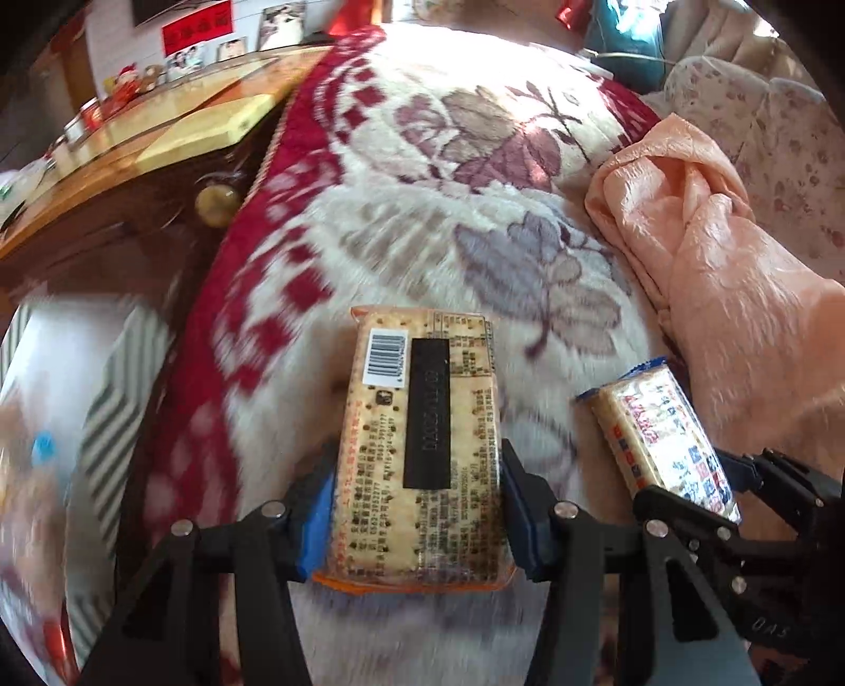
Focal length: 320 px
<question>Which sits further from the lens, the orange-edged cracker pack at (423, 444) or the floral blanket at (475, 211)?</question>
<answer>The floral blanket.</answer>
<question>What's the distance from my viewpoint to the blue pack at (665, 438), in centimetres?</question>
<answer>12.4 cm.</answer>
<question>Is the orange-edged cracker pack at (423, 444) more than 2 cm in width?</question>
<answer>Yes.</answer>
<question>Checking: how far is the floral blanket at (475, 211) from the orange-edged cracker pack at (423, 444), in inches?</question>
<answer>7.2 in.</answer>
